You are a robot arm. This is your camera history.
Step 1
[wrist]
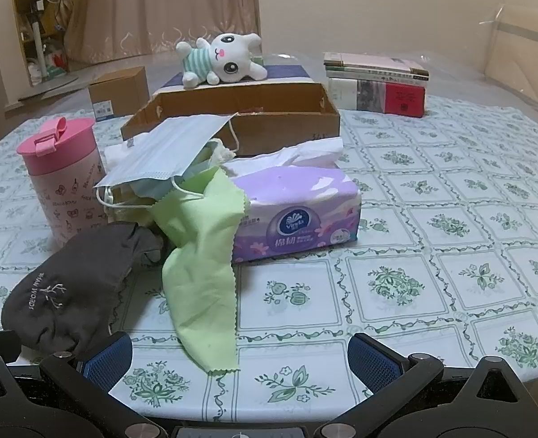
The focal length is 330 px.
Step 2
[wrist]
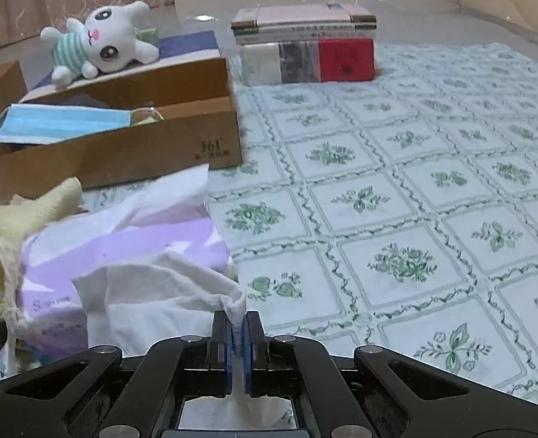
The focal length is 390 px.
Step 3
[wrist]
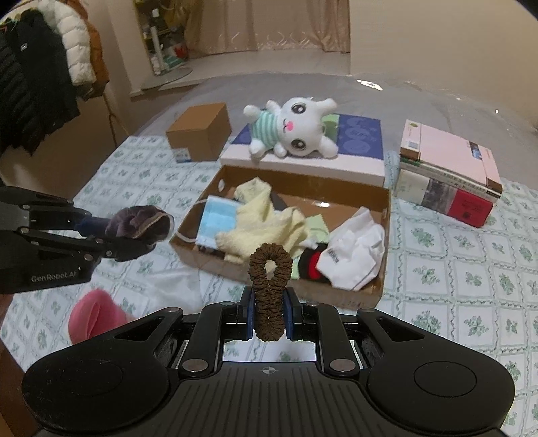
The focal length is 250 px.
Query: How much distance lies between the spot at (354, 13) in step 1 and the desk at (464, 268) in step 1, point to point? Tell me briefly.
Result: 1.460 m
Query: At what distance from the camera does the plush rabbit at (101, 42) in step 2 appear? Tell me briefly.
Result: The camera is 0.547 m from the plush rabbit at (101, 42) in step 2.
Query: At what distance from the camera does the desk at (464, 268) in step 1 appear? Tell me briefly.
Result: 0.295 m.
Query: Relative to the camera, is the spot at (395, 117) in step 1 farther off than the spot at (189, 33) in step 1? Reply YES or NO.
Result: NO.
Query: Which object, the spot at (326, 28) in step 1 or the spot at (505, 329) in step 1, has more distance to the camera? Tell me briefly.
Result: The spot at (326, 28) in step 1 sits farther back.
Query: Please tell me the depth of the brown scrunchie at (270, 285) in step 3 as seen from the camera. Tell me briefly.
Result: The brown scrunchie at (270, 285) in step 3 sits about 0.130 m away.
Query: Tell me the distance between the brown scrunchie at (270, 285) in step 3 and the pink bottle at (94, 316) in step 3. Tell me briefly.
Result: About 0.250 m, straight-line.
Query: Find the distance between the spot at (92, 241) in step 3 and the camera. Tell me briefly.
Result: Around 0.153 m.
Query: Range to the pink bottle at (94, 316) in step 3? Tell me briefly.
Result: It's roughly 0.241 m from the lens.
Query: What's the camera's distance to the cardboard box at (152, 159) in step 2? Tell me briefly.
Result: About 0.400 m from the camera.
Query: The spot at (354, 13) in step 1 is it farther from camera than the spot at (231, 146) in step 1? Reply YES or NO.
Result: YES.
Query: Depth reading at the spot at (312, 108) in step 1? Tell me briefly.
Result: Depth: 0.660 m.
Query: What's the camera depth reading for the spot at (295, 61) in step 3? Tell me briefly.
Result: It's roughly 1.304 m from the lens.
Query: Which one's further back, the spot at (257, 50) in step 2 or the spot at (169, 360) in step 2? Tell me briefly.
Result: The spot at (257, 50) in step 2 is farther.
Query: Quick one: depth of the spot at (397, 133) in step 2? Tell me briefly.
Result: It's about 0.451 m away.
